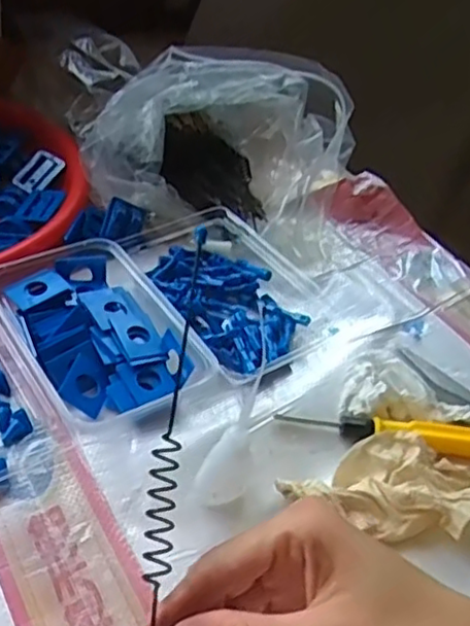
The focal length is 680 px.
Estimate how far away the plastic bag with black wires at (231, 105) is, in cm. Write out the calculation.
Edge pixels: (67, 113), (354, 146)
Actual size ≈ 27.0 cm
Apparent size = √((354 - 67)² + (146 - 113)²) = 289 px
Depth = focal length · actual size / apparent size = 680 · 27.0 / 289 = 63.5 cm
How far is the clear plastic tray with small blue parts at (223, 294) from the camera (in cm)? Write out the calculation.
Edge pixels: (170, 222), (288, 361)
Actual size ≈ 14.8 cm
Apparent size = √((288 - 170)² + (361 - 222)²) = 182 px
Depth = focal length · actual size / apparent size = 680 · 14.8 / 182 = 55.3 cm
